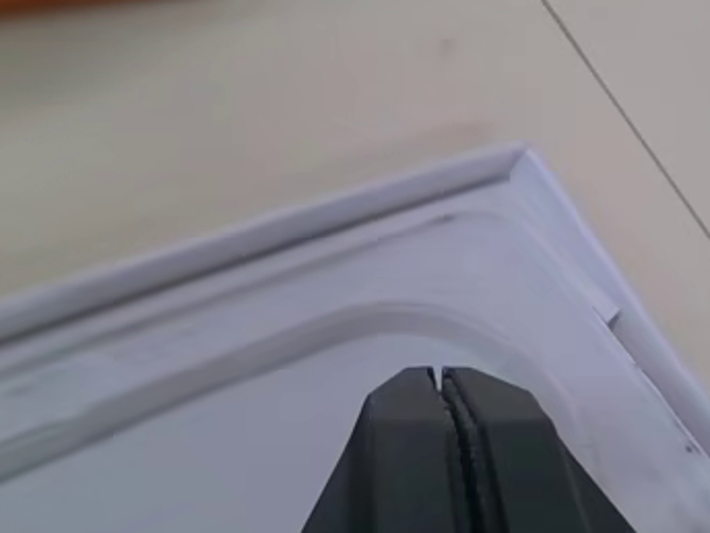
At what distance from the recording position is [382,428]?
0.242 ft

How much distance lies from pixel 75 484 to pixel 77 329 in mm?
30

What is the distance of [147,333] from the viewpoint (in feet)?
0.449

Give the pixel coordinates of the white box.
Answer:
(133, 525)

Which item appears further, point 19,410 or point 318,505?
point 19,410

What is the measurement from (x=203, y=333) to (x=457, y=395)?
0.066 meters

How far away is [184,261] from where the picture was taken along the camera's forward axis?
0.145 meters

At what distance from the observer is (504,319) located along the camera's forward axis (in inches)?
5.92

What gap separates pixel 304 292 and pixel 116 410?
0.042m

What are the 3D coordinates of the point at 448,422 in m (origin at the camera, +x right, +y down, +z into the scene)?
(0.009, 0.015, 0.077)

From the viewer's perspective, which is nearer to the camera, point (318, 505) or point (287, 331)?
point (318, 505)

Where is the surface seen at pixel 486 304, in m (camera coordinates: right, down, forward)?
(0.024, 0.007, 0.151)

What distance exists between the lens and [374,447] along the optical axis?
72mm

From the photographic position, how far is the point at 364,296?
15.0cm

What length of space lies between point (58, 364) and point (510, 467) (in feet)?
0.282

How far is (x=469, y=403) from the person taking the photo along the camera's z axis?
0.262ft

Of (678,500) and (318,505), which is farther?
(678,500)

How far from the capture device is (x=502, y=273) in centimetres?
16.2
